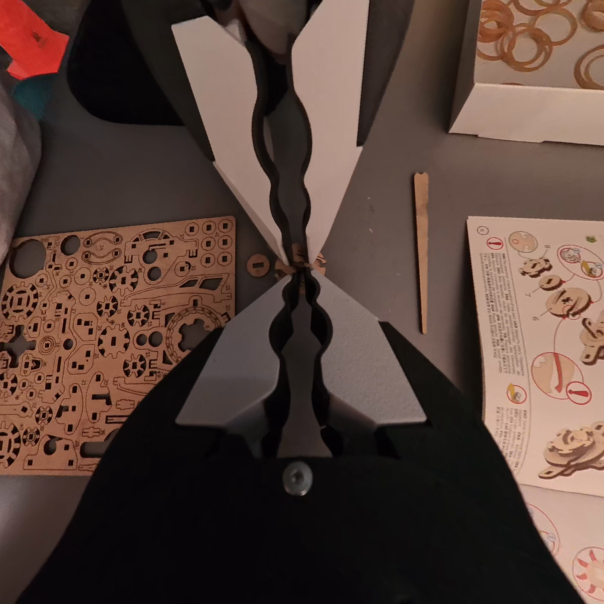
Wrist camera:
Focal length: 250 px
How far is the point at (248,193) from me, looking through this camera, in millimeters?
I'd estimate 118 mm.

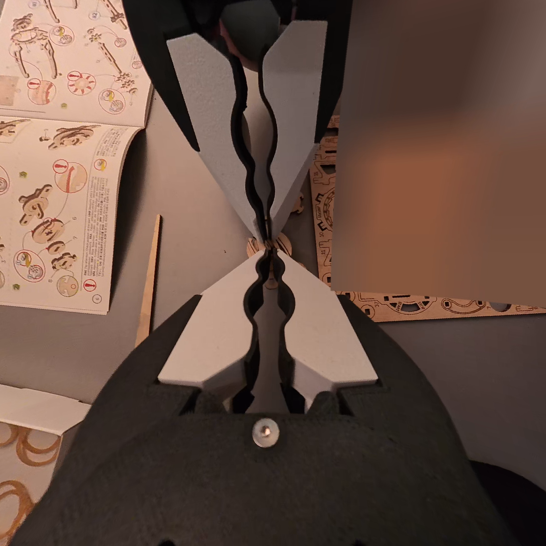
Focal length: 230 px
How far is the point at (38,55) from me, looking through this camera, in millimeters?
I'd estimate 192 mm.

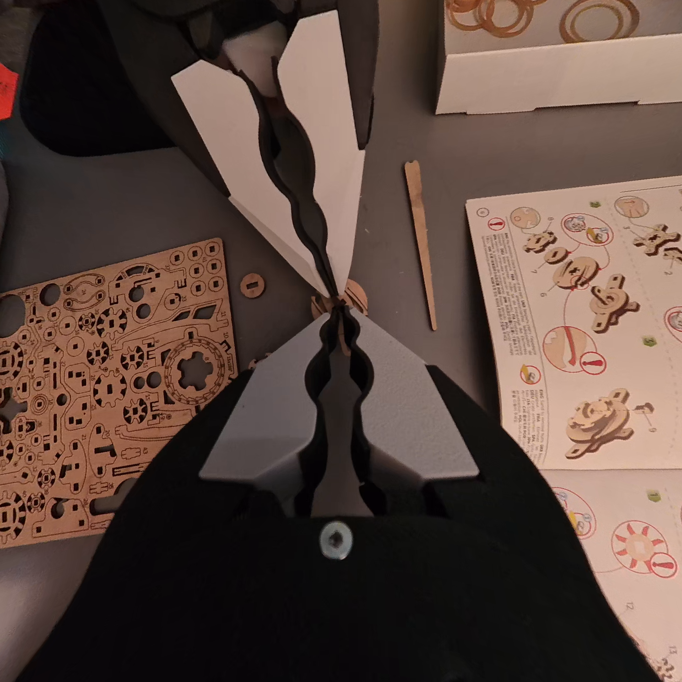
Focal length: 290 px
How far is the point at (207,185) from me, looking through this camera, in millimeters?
I'd estimate 195 mm.

